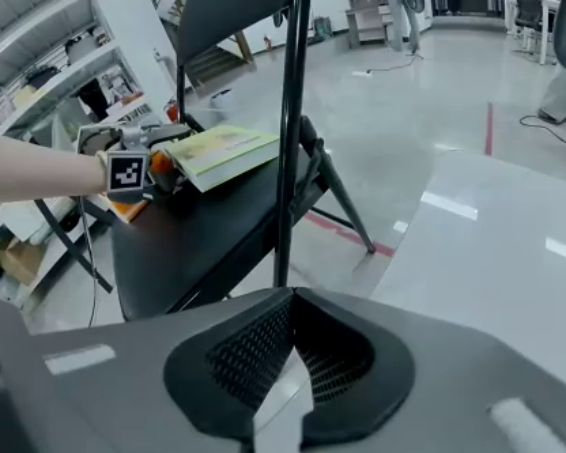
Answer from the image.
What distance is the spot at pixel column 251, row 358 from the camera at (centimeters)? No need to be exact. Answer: 8 cm.
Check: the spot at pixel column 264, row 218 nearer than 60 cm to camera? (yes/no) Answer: Yes.
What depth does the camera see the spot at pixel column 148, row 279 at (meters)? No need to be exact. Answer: 0.26 m.
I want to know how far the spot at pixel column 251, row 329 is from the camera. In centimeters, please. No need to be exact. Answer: 8 cm.
